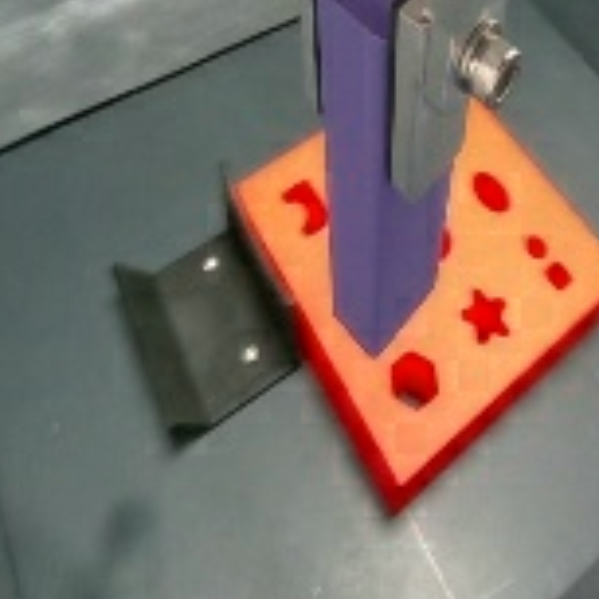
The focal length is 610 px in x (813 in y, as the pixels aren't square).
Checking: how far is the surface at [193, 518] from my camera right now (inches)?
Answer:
approx. 17.8 inches
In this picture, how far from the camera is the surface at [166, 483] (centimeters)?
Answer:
approx. 46.3 centimeters
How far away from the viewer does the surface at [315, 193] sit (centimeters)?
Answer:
approx. 50.7 centimeters
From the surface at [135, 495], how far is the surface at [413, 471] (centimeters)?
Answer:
approx. 20.1 centimeters
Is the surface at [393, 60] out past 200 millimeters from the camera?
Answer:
no
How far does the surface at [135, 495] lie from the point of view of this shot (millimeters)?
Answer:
approx. 460 millimeters
